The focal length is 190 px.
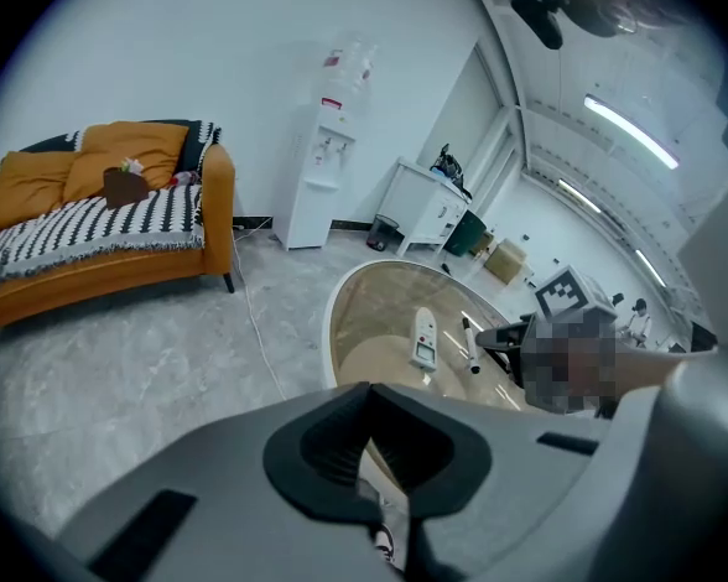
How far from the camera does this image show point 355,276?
378 mm

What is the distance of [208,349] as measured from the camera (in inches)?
21.15

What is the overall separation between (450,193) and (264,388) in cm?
195.9

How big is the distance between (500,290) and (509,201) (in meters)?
4.055

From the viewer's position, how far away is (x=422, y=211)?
1.534 m

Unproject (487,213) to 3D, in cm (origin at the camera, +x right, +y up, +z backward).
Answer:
(325.0, 207.5, -424.4)

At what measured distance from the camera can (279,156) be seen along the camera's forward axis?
3.209 feet

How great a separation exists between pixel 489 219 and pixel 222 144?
603.2 centimetres

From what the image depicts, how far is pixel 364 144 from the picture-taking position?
4.091 feet

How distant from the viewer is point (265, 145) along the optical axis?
88.1 centimetres

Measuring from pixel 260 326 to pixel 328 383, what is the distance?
63.1 centimetres

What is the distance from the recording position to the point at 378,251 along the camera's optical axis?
1.685 meters

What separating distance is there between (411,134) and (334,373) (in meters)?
1.994

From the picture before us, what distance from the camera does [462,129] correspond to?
6.242 feet

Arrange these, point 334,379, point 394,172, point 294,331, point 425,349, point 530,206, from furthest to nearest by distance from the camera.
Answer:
point 530,206
point 394,172
point 294,331
point 425,349
point 334,379

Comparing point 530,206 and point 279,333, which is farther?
point 530,206

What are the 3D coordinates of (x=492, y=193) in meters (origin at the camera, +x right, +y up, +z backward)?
(3.228, 2.491, -3.900)

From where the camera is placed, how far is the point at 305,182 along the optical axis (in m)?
0.920

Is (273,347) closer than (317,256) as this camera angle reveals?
Yes

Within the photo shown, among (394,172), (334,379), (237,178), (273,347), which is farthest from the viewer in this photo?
(394,172)

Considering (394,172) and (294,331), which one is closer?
(294,331)

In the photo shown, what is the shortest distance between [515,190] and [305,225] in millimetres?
6429

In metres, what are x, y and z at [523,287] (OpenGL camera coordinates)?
(3.801, 0.088, -3.680)
